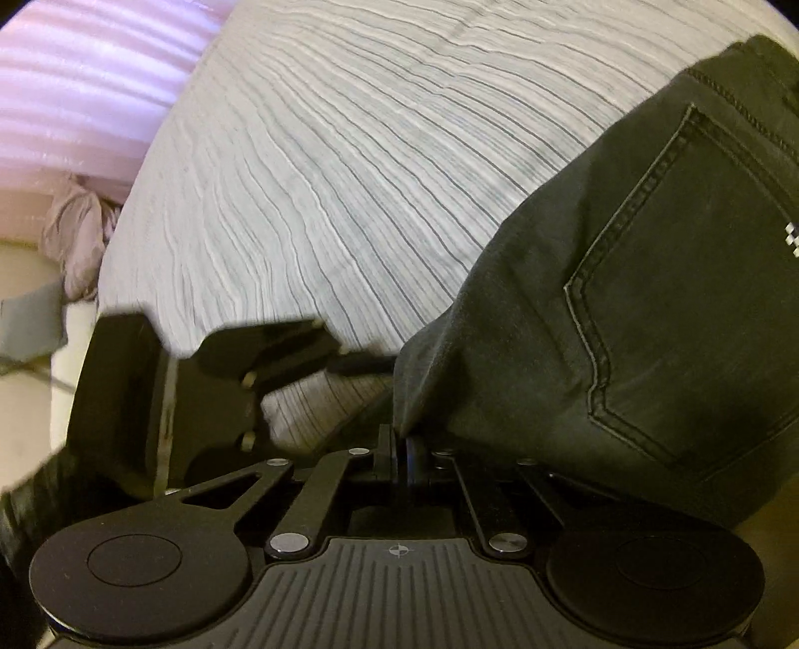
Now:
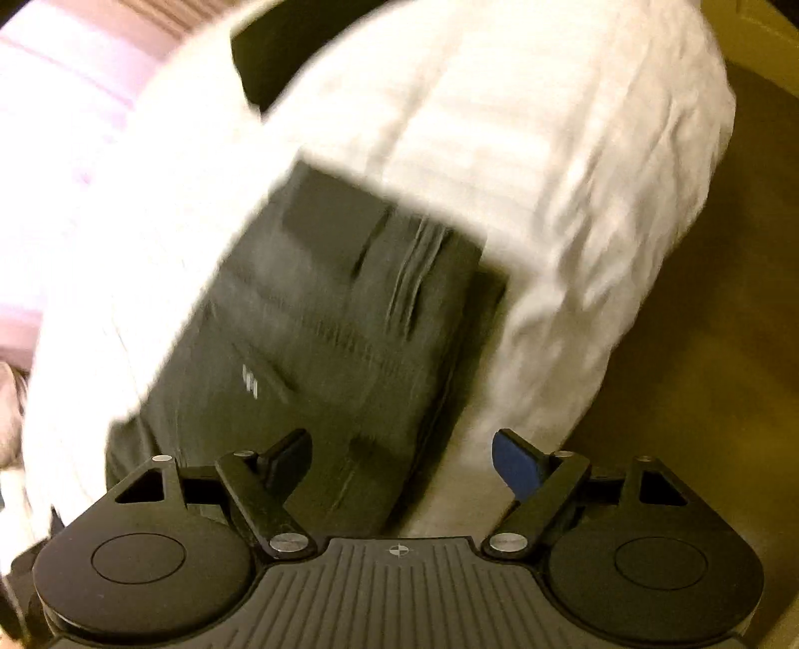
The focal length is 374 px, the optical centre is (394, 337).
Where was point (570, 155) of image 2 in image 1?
out of view
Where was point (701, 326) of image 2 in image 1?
out of view
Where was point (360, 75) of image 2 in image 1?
out of view
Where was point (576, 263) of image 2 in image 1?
out of view
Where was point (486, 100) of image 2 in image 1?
out of view
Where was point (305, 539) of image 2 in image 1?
on the gripper
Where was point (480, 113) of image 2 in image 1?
out of view
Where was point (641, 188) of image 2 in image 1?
out of view
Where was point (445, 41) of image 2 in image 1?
out of view
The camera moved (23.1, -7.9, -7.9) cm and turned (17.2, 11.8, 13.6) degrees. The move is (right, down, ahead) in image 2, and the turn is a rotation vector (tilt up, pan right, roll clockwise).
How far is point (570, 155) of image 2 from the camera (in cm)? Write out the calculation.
Match in image 1: out of view, so can't triangulate
Estimated depth ≈ 17.8 cm
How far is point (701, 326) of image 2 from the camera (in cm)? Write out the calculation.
Match in image 1: out of view, so can't triangulate
Estimated depth ≈ 57.7 cm
